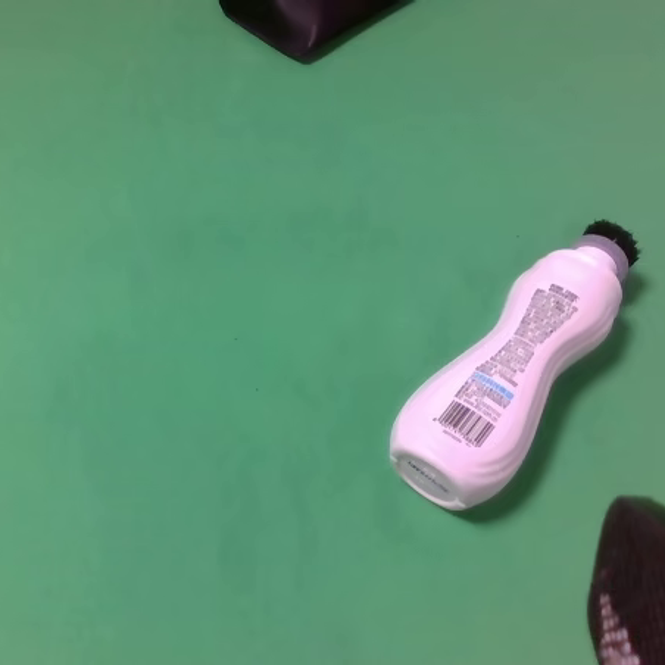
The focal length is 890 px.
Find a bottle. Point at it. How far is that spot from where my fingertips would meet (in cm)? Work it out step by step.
Where the fingertips would meet: pixel (249, 576), depth: about 12.4 cm
Bottle: pixel (467, 427), depth: about 33.8 cm
Forward = object depth - fingertip depth = 33.8 - 12.4 = 21.4 cm
Right of the fingertips: about 8.8 cm
Down from the fingertips: about -0.4 cm
Total distance = sqrt(forward^2 + right^2 + down^2) = sqrt(21.4^2 + 8.8^2 + (-0.4)^2) = 23.1 cm
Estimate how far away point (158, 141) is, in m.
0.460
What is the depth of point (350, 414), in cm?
38.2
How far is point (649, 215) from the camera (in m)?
0.423
